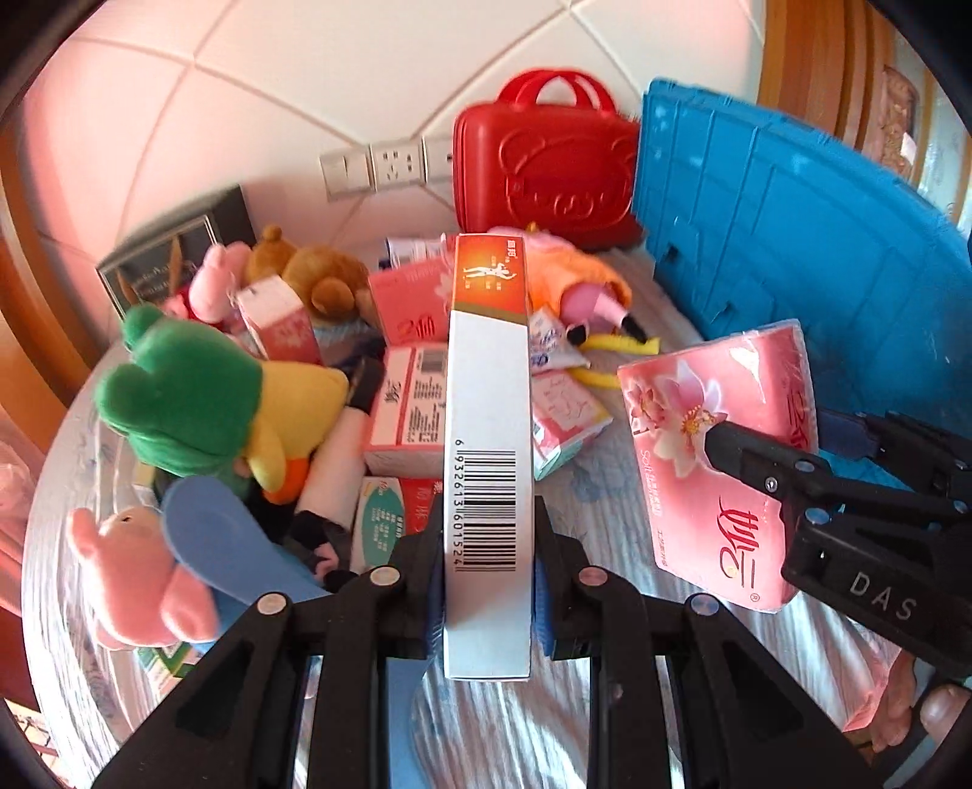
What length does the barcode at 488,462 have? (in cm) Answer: 3.0 centimeters
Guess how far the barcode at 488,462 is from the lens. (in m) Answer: 0.090 meters
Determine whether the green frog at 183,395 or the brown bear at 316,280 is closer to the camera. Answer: the green frog
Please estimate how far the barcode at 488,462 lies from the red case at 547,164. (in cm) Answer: 45.7 centimeters
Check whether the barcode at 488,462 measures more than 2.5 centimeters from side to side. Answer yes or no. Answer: no
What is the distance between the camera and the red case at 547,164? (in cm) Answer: 40.0 centimeters
